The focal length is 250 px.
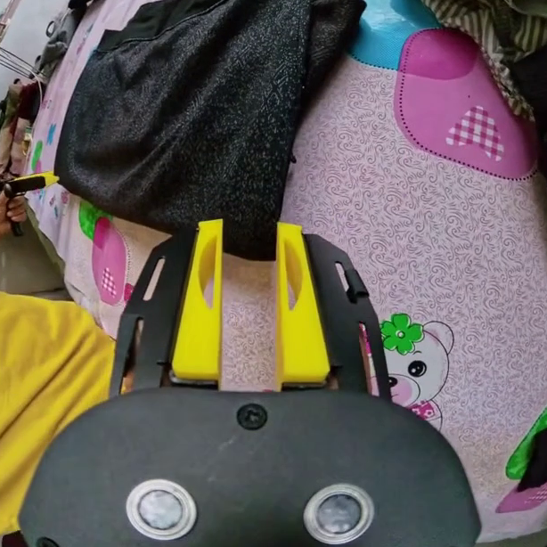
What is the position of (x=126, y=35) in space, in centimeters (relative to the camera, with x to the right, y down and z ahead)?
(-23.9, -38.4, 23.7)

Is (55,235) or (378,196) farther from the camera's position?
(55,235)

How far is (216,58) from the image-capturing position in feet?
0.572

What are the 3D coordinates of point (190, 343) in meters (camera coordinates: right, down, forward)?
(-0.023, 0.020, 0.068)

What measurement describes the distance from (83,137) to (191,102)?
0.780 ft

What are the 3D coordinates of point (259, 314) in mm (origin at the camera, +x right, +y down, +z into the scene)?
(-11, 35, 218)

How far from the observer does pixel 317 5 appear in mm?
128

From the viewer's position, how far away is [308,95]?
0.169 m

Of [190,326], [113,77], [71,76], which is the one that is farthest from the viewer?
[71,76]

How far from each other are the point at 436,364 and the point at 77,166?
504 mm

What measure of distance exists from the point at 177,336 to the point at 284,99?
0.165 m

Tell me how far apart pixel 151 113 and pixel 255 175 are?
0.159 m

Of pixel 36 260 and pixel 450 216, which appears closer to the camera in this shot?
pixel 450 216

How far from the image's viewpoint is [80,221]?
353 millimetres

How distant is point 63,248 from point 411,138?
59.8 cm

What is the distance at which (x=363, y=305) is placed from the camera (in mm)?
84

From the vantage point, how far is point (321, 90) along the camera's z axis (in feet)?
0.547

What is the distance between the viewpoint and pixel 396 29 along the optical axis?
0.127 metres

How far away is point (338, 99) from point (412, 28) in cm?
9.7

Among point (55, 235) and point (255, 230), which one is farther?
point (55, 235)

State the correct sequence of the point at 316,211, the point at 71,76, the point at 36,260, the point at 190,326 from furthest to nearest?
the point at 36,260 > the point at 71,76 > the point at 316,211 > the point at 190,326

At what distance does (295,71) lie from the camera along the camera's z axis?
14.5 centimetres

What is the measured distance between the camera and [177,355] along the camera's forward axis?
65mm
